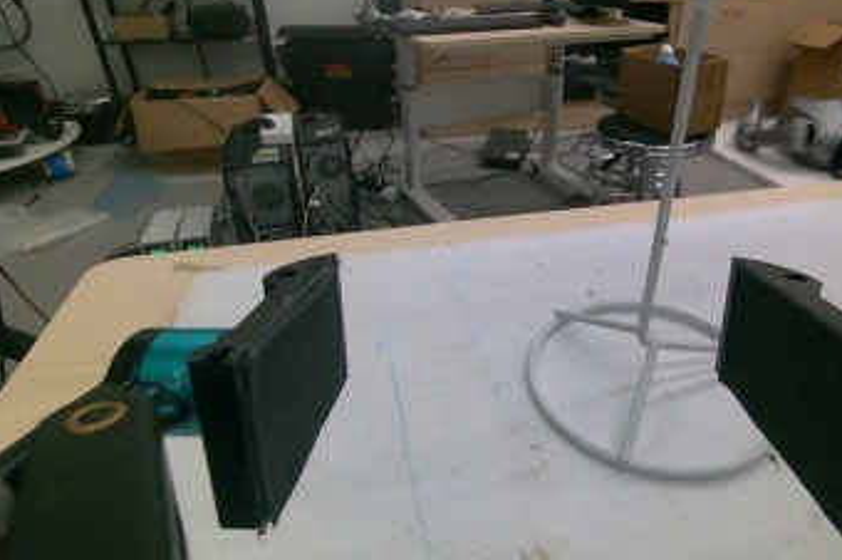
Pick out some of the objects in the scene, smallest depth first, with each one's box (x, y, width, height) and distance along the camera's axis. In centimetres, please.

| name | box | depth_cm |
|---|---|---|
| round stool | [597, 114, 116, 87] | 135.7 |
| cardboard box | [617, 45, 111, 91] | 136.9 |
| wooden desk | [394, 20, 270, 201] | 194.6 |
| cardboard box | [131, 77, 169, 87] | 215.8 |
| black power supply unit | [480, 129, 50, 39] | 239.7 |
| cardboard box | [114, 12, 59, 30] | 241.8 |

